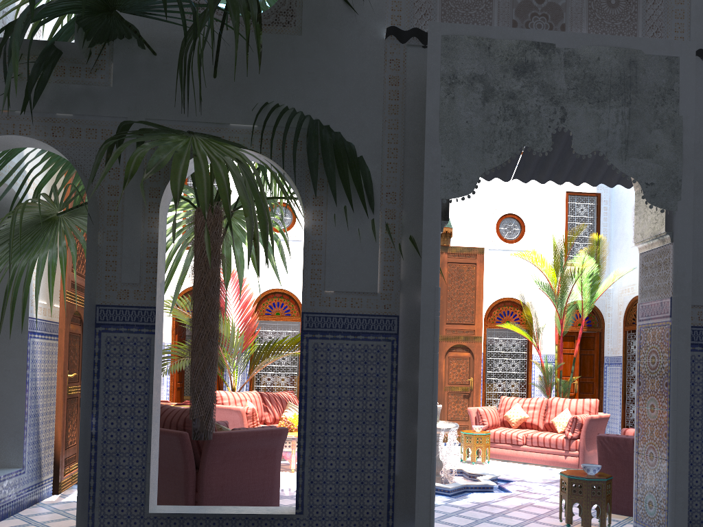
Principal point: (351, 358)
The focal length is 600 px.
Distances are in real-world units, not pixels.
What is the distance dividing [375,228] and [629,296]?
554 cm

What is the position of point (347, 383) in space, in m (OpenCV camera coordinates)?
(-0.02, 0.12, 2.90)

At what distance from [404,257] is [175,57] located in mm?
1443

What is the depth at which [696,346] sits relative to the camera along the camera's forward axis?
9.98ft

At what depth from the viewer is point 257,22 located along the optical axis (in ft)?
7.33

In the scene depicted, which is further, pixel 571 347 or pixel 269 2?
pixel 571 347

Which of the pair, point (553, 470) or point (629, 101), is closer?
point (629, 101)

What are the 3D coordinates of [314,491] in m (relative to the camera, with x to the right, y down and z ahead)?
(-0.18, 0.64, 2.88)

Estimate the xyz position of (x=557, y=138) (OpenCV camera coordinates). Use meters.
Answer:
(1.19, -1.27, 3.47)

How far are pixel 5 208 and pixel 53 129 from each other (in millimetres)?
1060

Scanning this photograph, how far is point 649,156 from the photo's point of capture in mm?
2743

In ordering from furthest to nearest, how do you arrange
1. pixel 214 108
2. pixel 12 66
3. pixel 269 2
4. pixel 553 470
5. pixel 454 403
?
pixel 454 403, pixel 553 470, pixel 269 2, pixel 214 108, pixel 12 66

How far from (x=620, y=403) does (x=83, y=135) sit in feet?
22.2

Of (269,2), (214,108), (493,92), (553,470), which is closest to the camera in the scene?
(493,92)

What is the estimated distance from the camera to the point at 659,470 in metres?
2.80

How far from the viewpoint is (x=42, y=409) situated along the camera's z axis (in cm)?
394

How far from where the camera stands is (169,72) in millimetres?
2851

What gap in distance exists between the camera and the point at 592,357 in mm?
7867

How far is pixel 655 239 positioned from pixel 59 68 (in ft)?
9.58

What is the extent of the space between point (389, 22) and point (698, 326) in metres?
2.16

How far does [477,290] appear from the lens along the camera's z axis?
7.62 m

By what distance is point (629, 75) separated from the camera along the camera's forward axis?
2.73 metres

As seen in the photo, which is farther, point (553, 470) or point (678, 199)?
point (553, 470)
